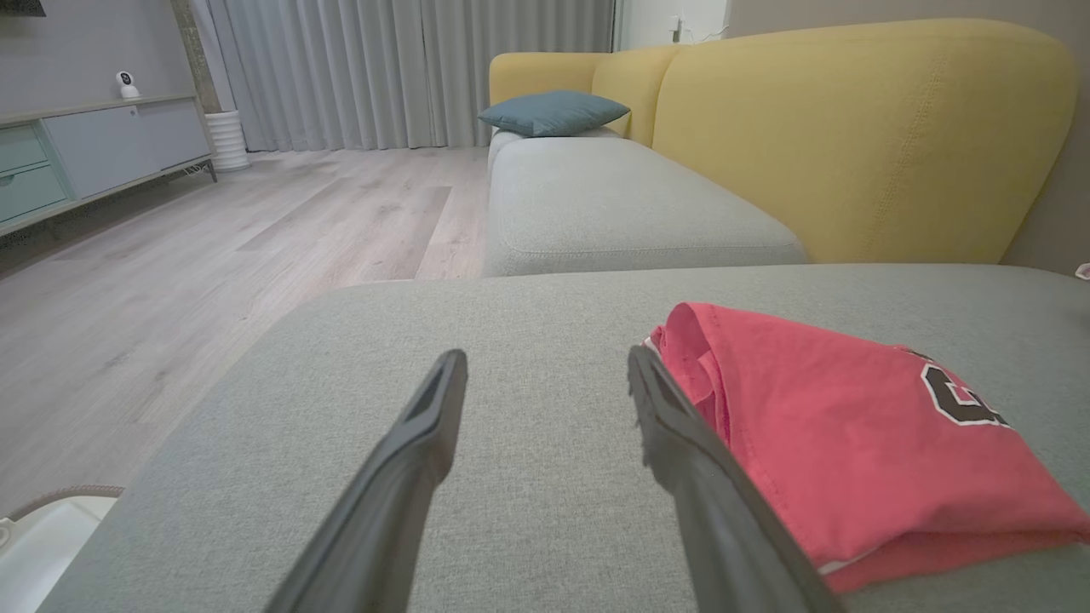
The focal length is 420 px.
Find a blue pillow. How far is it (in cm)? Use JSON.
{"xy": [553, 112], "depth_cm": 162.2}
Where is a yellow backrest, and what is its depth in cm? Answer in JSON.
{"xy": [851, 128], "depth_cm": 66.2}
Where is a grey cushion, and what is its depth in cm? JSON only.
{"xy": [528, 316], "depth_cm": 41.0}
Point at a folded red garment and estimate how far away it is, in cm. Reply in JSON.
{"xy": [851, 443], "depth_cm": 22.0}
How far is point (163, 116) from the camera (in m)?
2.08
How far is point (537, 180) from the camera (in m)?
0.96
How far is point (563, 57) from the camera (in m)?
2.61
